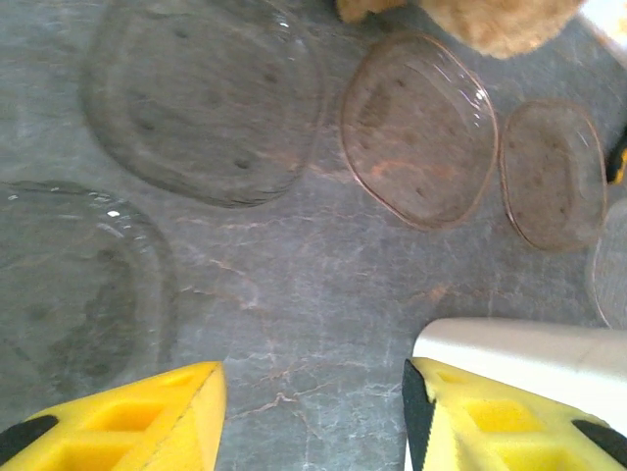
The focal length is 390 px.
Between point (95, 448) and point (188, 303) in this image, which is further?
point (188, 303)

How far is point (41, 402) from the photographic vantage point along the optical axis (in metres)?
0.208

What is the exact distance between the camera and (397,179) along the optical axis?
308mm

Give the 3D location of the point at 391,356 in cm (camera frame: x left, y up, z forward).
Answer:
(-6.4, -9.3, 29.8)

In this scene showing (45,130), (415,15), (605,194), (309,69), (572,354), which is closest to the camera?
(572,354)

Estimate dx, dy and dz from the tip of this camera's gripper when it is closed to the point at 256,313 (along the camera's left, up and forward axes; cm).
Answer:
(3.6, -1.7, 16.4)

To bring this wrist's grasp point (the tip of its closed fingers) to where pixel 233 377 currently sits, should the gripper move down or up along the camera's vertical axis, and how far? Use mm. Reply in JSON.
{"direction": "down", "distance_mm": 57}

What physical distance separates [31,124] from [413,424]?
9.50 inches

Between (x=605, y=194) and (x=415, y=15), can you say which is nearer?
(x=415, y=15)

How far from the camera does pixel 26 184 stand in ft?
0.688

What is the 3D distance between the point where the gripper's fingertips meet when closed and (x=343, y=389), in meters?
0.203

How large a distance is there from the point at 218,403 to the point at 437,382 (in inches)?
1.94

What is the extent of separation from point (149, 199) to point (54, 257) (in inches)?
2.37

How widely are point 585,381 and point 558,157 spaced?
0.932ft

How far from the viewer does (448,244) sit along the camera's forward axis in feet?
1.066

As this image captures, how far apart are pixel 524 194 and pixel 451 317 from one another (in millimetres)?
144

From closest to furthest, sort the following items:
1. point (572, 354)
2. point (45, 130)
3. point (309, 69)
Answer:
point (572, 354) → point (45, 130) → point (309, 69)

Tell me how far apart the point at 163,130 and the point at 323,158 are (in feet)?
0.364

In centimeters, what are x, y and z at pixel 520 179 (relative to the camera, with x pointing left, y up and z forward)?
(-20.2, 5.4, 36.4)

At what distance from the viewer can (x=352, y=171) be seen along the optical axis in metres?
0.291

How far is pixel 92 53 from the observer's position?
22.6 centimetres

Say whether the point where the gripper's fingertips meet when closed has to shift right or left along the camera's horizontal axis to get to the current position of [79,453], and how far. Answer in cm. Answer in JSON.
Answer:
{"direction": "left", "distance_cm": 3.7}

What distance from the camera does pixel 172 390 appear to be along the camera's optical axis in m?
0.075

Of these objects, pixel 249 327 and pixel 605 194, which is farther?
pixel 605 194

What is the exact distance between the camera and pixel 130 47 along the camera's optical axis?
0.234 meters

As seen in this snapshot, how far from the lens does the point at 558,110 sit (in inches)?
15.38

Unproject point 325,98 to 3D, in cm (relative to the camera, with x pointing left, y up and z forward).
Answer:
(-1.3, 10.2, 28.5)
